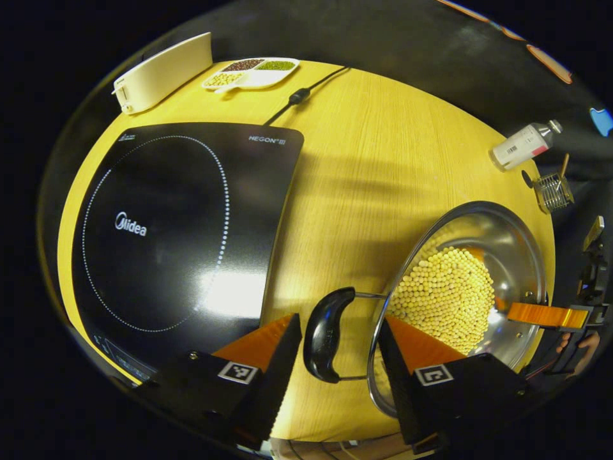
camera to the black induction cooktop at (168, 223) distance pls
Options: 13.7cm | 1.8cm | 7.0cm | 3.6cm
13.7cm
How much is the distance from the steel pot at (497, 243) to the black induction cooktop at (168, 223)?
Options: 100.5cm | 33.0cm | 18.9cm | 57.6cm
33.0cm
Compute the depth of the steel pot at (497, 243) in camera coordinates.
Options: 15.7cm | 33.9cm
15.7cm
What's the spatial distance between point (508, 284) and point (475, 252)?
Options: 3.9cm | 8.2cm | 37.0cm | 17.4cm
8.2cm
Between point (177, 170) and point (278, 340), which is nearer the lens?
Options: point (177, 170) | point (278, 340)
point (278, 340)
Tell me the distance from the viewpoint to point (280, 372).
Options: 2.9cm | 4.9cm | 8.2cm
8.2cm
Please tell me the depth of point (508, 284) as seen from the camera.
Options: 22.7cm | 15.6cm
15.6cm
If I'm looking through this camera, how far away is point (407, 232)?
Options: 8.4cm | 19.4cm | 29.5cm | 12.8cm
19.4cm
